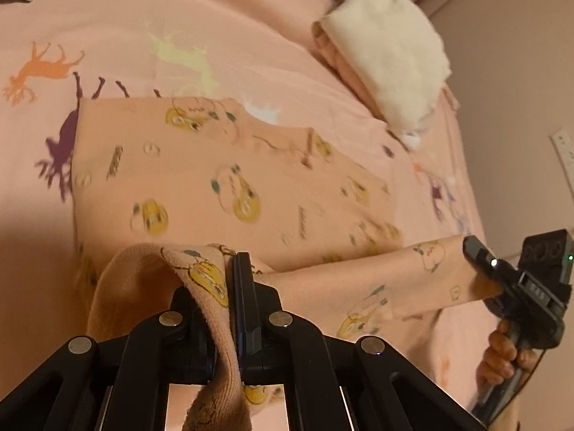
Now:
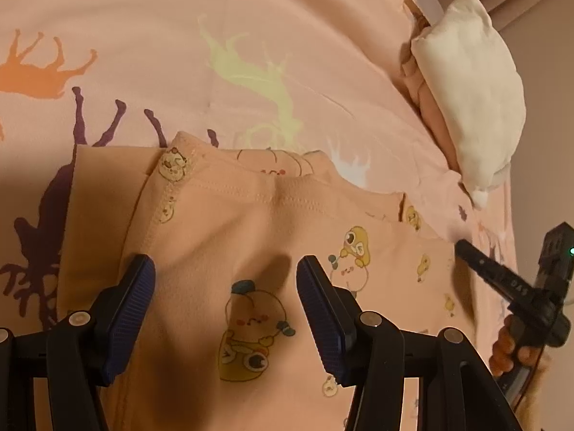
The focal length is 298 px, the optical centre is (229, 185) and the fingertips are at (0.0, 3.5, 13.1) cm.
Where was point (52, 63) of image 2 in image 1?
[59, 59]
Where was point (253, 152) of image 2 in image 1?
[182, 99]
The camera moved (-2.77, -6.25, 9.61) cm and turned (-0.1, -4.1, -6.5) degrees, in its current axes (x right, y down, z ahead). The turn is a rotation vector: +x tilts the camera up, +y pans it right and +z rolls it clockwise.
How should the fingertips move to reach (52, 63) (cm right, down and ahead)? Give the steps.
Match in image 1: (59, 59)
Lens distortion: too large to triangulate
Depth by eye ≈ 12.7 cm
Right of the camera ≈ -9.3 cm
Down from the camera ≈ -6.4 cm
From the fingertips = (right, down, depth) − fingertips = (-9.3, -6.4, 12.7) − (0.0, 3.5, 13.1) = (-9.3, -9.9, -0.4) cm
Between the fingers? no
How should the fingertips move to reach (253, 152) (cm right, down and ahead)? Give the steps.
Match in image 1: (182, 99)
Lens distortion: too large to triangulate
Depth by eye ≈ 16.0 cm
Right of the camera = (x − centre x) × depth ÷ focal length = (253 − 229) × 16.0 ÷ 298 = 1.3 cm
Down from the camera = (y − centre y) × depth ÷ focal length = (152 − 185) × 16.0 ÷ 298 = -1.8 cm
From the fingertips = (right, down, depth) − fingertips = (1.3, -1.8, 16.0) − (0.0, 3.5, 13.1) = (1.3, -5.3, 2.9) cm
Between the fingers? no
